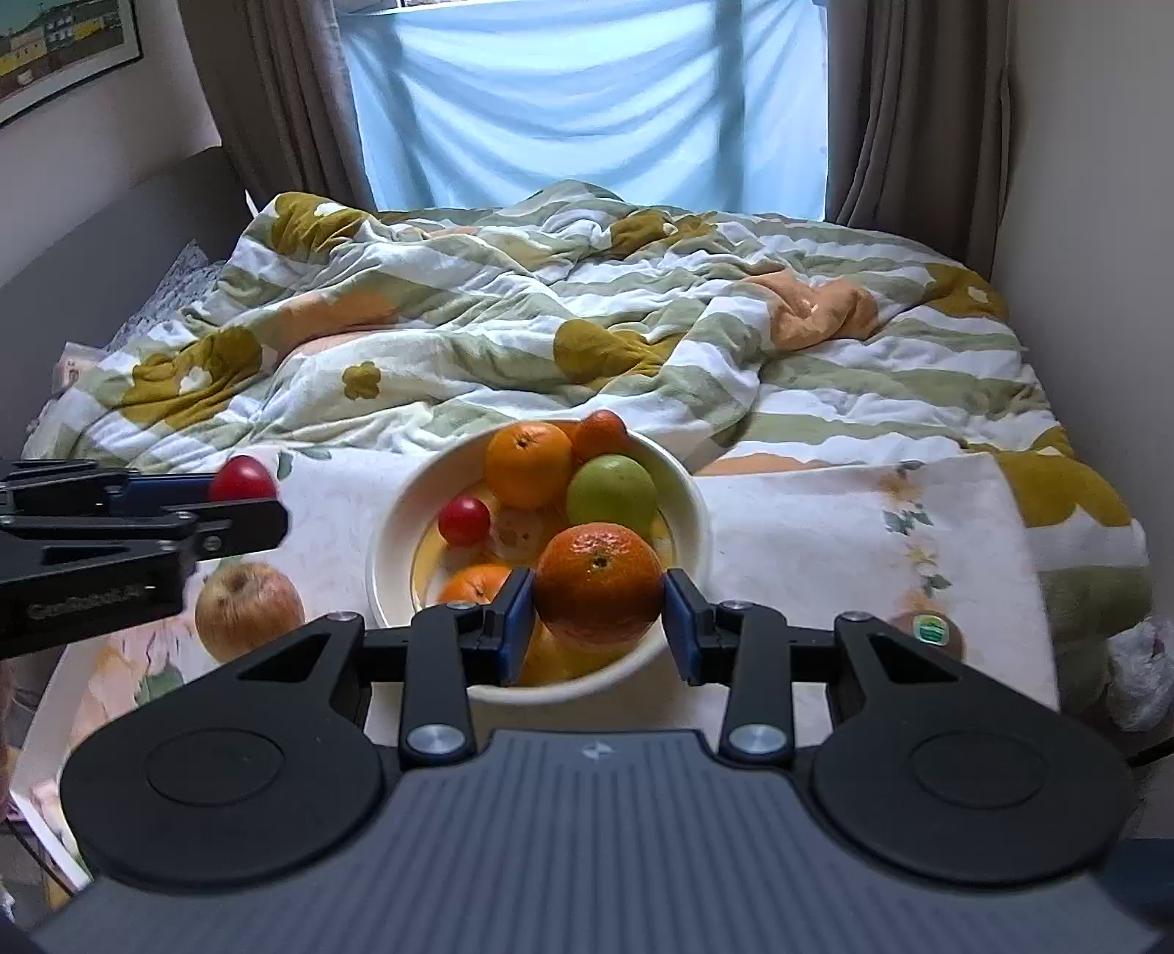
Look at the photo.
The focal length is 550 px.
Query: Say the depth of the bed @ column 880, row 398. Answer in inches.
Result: 26.9in.
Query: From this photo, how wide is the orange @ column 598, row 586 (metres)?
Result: 0.031m.
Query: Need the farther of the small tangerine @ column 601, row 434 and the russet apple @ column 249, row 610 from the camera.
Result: The small tangerine.
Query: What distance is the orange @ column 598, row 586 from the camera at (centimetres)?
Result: 12.3cm.
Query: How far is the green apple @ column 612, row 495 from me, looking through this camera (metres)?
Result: 0.298m.
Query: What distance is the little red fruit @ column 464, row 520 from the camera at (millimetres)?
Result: 322mm.
